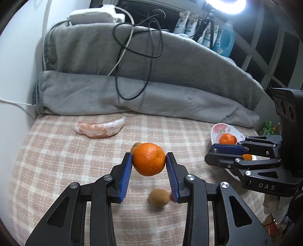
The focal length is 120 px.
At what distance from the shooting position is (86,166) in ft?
0.523

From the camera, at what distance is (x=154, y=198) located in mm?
134

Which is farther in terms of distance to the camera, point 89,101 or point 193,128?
point 193,128

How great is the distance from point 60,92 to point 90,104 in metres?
0.086

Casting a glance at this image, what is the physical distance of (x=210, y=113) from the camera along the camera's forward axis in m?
0.319

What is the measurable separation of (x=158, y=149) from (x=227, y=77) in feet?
1.115

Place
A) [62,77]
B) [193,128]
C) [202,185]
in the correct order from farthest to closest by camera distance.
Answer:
[193,128], [62,77], [202,185]

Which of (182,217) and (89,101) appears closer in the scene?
(182,217)

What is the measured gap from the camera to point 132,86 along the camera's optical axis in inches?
9.71

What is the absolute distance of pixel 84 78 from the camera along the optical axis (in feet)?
0.741

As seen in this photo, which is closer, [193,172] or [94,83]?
[193,172]

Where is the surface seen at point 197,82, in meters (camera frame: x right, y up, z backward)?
(0.137, 0.124, -0.296)

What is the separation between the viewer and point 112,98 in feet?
0.788

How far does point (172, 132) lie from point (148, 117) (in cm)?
6.8

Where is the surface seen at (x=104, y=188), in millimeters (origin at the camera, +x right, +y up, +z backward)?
(-30, -42, -66)

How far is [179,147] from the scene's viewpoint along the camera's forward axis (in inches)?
9.27

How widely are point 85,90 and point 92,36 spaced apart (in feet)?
0.415

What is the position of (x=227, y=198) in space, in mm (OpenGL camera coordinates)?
(50, -46, -50)

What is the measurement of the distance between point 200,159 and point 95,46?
339 mm

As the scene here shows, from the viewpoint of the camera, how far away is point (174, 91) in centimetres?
27.0

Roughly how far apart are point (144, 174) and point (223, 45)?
776mm

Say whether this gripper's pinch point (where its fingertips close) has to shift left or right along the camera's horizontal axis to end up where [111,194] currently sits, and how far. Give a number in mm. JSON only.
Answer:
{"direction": "left", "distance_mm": 25}

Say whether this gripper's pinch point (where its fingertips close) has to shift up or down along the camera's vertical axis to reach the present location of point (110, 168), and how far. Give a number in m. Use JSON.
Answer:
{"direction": "down", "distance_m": 0.034}

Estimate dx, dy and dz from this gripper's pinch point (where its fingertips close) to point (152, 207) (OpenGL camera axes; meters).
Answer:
(0.005, -0.084, -0.009)

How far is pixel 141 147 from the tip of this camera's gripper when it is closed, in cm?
2.1

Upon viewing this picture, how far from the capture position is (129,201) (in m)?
0.140

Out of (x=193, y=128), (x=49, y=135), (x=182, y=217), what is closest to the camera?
(x=182, y=217)
